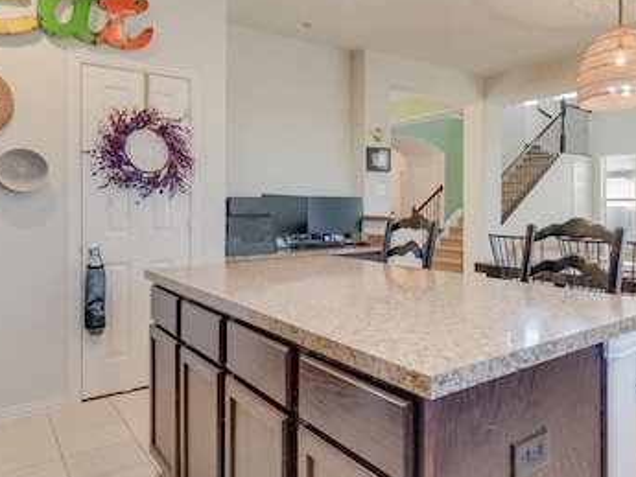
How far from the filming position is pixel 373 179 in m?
5.22

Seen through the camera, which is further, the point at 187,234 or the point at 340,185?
the point at 340,185

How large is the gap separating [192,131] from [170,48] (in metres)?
0.56

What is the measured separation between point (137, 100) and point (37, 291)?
1.25 m

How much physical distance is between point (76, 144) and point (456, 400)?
3.00 m

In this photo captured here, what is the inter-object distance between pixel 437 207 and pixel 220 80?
5.83 meters

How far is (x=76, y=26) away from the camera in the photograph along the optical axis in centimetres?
328

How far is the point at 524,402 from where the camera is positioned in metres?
1.11

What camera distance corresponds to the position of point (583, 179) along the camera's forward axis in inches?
371

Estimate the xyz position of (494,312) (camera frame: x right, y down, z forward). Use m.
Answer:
(0.48, 0.20, 1.38)

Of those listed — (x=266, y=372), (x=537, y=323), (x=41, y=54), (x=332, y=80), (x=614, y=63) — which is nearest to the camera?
(x=537, y=323)

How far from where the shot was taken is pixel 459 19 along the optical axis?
405 cm

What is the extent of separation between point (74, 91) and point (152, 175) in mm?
637

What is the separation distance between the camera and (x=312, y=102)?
5025 millimetres

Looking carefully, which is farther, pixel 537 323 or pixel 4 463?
pixel 4 463

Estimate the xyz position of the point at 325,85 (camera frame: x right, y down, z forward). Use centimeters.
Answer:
(9, -150, 510)

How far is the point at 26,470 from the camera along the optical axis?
9.06ft

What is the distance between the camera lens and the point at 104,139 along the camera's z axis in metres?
3.41

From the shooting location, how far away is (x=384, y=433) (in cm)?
105

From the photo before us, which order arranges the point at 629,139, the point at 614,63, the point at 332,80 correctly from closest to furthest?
1. the point at 614,63
2. the point at 332,80
3. the point at 629,139

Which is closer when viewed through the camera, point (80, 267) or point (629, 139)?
point (80, 267)

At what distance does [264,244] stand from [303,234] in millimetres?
528

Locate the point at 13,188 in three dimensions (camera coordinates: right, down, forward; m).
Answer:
(-1.61, -0.29, 3.21)
